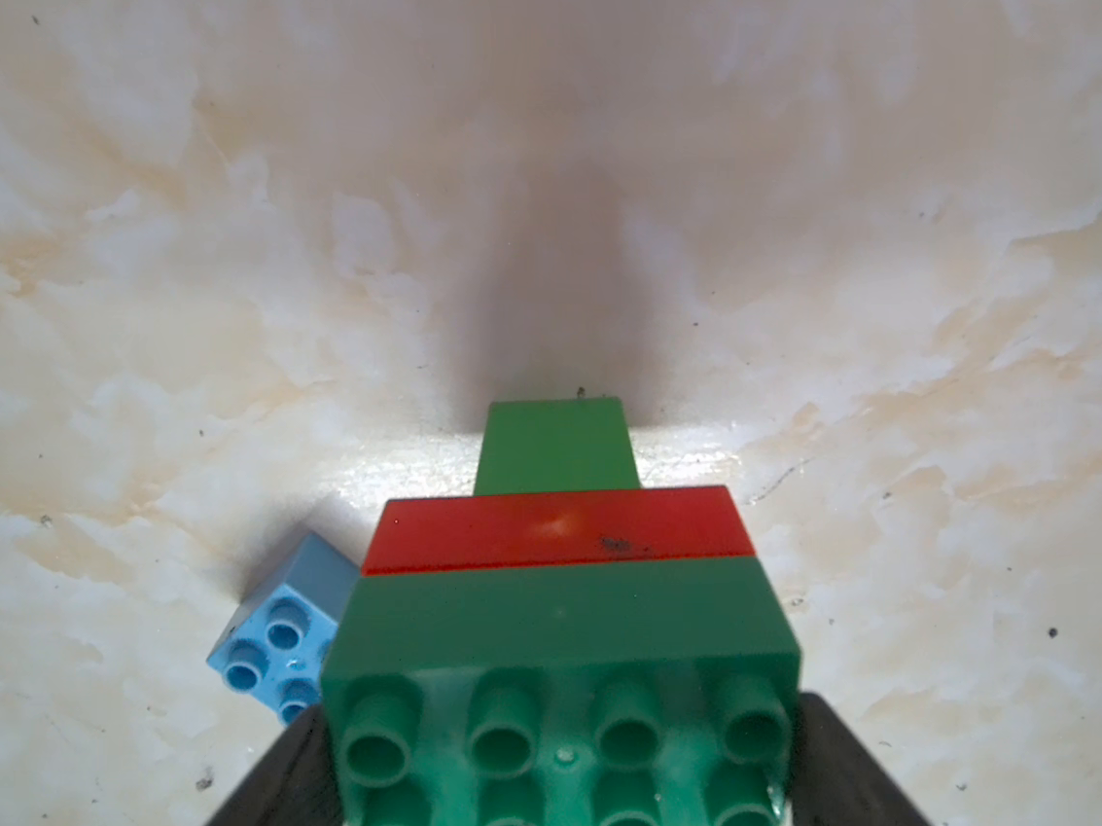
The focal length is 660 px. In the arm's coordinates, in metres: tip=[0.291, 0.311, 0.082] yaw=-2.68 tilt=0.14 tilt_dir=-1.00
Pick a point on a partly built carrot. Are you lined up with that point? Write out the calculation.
Partly built carrot: at (557, 527)
Going straight down, the gripper lands at: (573, 745)
Gap right in the image ≈ -0.003 m
Gap up in the image ≈ 0.023 m
Image right, in the arm's axes = (cos(yaw), sin(yaw)) = (cos(-2.68), sin(-2.68)) = (-0.895, -0.445)
Image up, in the arm's axes = (-sin(yaw), cos(yaw)) = (0.445, -0.895)
Move = gap right · image right + gap up · image up = -0.003 · (-0.895, -0.445) + 0.023 · (0.445, -0.895) = (0.013, -0.019) m
Goal = tip + move = (0.291, 0.311) + (0.013, -0.019) = (0.304, 0.292) m
Length of the move = √(0.013² + (-0.019)²) = 0.023 m
Lined up (within 0.02 m)? 0.023 ≥ 0.02, so no
